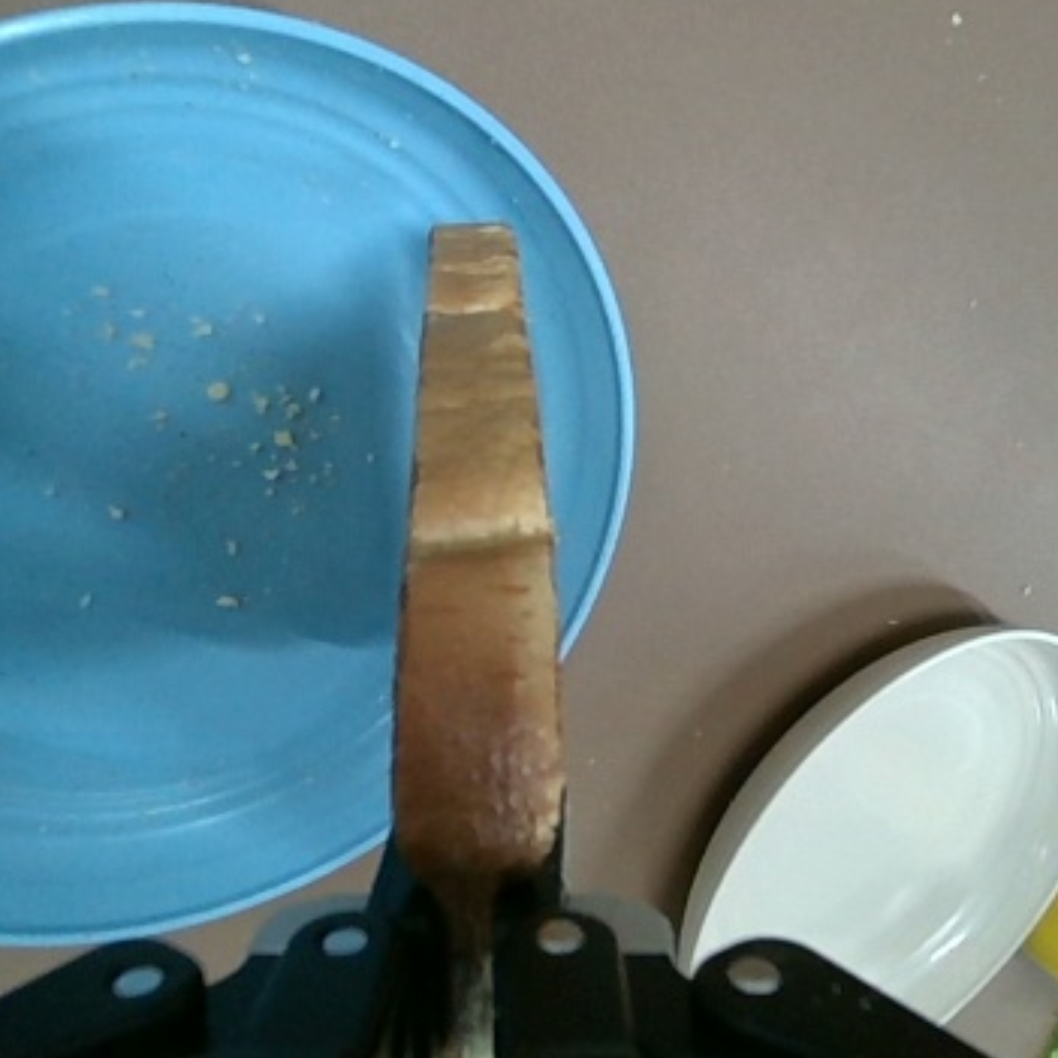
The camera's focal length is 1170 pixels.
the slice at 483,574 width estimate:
0.018 meters
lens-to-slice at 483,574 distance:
0.140 meters
